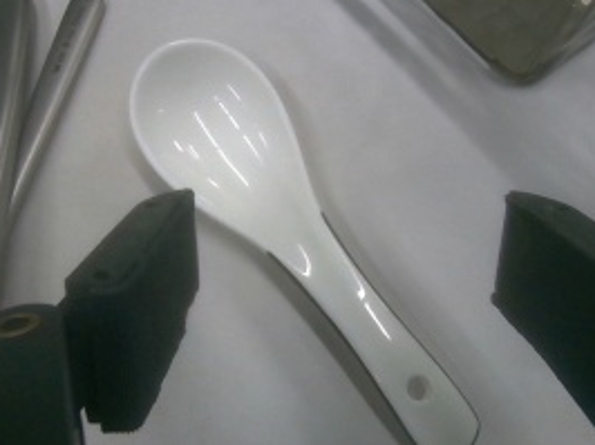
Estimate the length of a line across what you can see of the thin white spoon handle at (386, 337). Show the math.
Actual size: about 1.4 cm
Endpoints: (361, 357), (404, 324)
Size in pixels = sqrt((404 - 361)^2 + (357 - 324)^2) = 54 px
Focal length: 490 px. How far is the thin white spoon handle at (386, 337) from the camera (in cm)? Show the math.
Distance = focal length * actual size / size in pixels = 490 * 1.4 / 54 = 12.7 cm
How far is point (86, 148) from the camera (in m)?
0.156
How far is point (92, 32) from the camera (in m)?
0.172
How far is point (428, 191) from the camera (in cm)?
14.9
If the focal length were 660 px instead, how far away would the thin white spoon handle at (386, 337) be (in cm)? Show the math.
Distance = focal length * actual size / size in pixels = 660 * 1.4 / 54 = 17.1 cm
